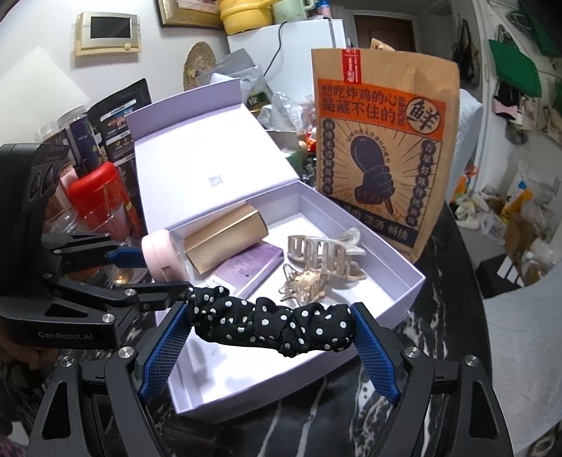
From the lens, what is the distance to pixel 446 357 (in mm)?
151

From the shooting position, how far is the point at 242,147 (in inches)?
13.38

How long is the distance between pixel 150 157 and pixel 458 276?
1.578ft

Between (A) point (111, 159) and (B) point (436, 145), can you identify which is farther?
(A) point (111, 159)

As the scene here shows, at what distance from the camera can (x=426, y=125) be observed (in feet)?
0.53

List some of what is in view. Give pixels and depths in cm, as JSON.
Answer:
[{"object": "black polka-dot scrunchie", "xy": [271, 323], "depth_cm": 9.4}, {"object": "red-lidded jar", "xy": [95, 198], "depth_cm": 27.3}, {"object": "compact", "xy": [159, 256], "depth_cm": 13.5}]

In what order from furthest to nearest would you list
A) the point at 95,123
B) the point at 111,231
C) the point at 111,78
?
the point at 111,78 > the point at 95,123 > the point at 111,231

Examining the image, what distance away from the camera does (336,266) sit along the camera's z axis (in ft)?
0.68

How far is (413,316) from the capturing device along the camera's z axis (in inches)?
7.73

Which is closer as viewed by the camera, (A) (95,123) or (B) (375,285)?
(B) (375,285)

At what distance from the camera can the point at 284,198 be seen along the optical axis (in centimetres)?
32.6

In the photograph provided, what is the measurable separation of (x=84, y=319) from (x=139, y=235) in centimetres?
30.9

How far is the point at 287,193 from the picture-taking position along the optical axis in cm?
32.4

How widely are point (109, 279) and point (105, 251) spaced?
207 mm

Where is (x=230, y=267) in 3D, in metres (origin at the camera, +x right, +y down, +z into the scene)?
(-0.059, 0.045, 0.260)

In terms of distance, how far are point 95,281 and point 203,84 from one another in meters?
0.58

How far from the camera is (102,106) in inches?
11.72

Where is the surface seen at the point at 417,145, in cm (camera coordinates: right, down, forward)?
(12.9, -8.0, 18.0)
